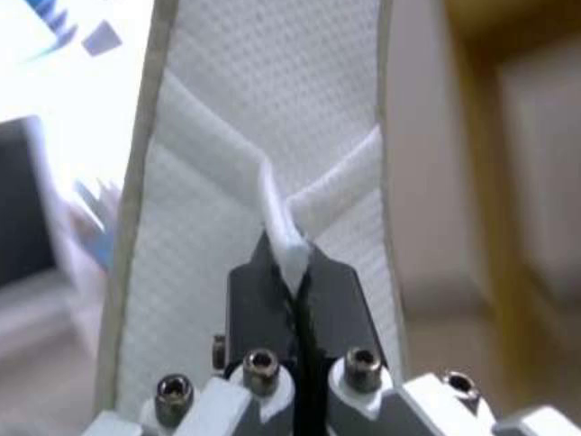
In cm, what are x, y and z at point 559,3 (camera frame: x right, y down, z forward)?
(55.5, -33.3, 98.4)

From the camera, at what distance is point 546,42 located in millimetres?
1106

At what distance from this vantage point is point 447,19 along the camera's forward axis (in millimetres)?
954

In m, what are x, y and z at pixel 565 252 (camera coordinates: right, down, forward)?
(0.827, 0.082, 1.402)

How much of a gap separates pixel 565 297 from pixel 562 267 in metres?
0.073

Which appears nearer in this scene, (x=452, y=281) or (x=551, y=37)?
(x=551, y=37)

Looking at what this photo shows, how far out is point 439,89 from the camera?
1.541 metres

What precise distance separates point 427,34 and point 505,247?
687 millimetres

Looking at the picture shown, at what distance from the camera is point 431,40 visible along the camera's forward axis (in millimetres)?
1533

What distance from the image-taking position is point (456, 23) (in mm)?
990

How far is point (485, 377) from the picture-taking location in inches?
43.05

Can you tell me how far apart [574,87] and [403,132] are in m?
0.506

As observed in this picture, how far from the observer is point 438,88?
1.549 m

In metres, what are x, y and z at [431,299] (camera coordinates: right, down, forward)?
(0.519, 0.231, 1.666)

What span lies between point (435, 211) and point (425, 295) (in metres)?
0.245

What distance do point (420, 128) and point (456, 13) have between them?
66.5cm

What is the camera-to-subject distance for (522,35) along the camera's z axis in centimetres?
106.6

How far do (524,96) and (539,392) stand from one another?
73.4 cm

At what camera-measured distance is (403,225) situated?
1.687 m
